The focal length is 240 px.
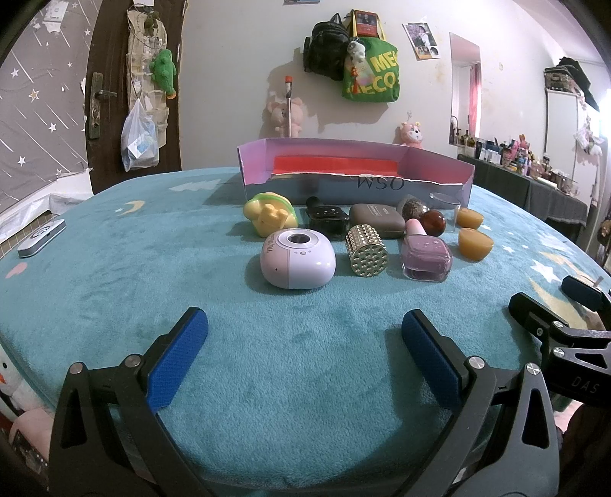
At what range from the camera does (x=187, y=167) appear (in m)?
1.315

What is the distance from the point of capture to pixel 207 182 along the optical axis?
39.1 centimetres

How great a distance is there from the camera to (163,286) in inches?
5.31

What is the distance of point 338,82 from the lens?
1.115m

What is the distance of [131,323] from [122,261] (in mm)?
83

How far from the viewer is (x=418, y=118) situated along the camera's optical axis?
3.968ft

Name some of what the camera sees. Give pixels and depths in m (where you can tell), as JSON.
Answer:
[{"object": "dark red ball", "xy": [434, 223], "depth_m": 0.197}, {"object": "silver remote", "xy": [41, 237]}, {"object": "brown case", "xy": [376, 220], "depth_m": 0.195}, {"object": "purple nail polish bottle", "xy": [426, 254], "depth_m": 0.143}, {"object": "teal blanket", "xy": [153, 291], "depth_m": 0.129}, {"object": "long open cardboard box", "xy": [355, 184], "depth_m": 0.253}]

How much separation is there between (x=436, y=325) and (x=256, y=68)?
1453mm

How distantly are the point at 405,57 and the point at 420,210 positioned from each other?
1.473 metres

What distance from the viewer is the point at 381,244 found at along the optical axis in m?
0.144

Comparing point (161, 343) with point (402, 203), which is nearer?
point (161, 343)

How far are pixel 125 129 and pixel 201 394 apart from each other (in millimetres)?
1041

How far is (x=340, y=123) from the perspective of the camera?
4.052 feet

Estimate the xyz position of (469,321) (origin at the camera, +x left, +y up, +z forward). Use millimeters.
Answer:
(-97, -45, 108)

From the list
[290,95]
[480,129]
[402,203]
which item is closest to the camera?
[402,203]

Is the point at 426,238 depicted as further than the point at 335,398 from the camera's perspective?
Yes

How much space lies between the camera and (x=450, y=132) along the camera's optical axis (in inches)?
49.21

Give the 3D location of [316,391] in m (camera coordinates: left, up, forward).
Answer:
(-0.005, -0.059, 0.081)
